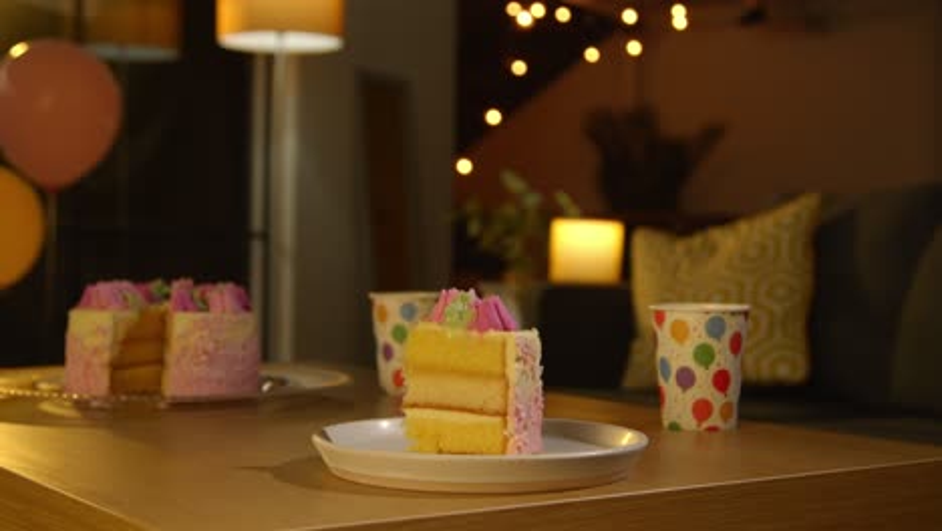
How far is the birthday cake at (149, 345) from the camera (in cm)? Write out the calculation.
Endpoints: (65, 338), (260, 338)
Actual span ≈ 21.6 cm
Span in the image = 260 − 65 = 195 px
Focal length ≈ 1420 px
Depth = focal length × actual span ÷ span in the image = 1420 × 21.6 ÷ 195 = 157.3 cm
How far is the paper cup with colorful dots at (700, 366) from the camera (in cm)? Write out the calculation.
Endpoints: (699, 303), (699, 430)
Actual span ≈ 12.9 cm
Span in the image = 430 − 303 = 127 px
Depth = focal length × actual span ÷ span in the image = 1420 × 12.9 ÷ 127 = 144.2 cm
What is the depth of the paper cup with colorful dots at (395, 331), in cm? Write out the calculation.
Endpoints: (397, 291), (397, 396)
Actual span ≈ 12.5 cm
Span in the image = 396 − 291 = 105 px
Depth = focal length × actual span ÷ span in the image = 1420 × 12.5 ÷ 105 = 169.0 cm
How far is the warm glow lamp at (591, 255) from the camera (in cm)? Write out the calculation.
Endpoints: (548, 251), (623, 251)
Actual span ≈ 19.8 cm
Span in the image = 623 − 548 = 75 px
Depth = focal length × actual span ÷ span in the image = 1420 × 19.8 ÷ 75 = 374.9 cm
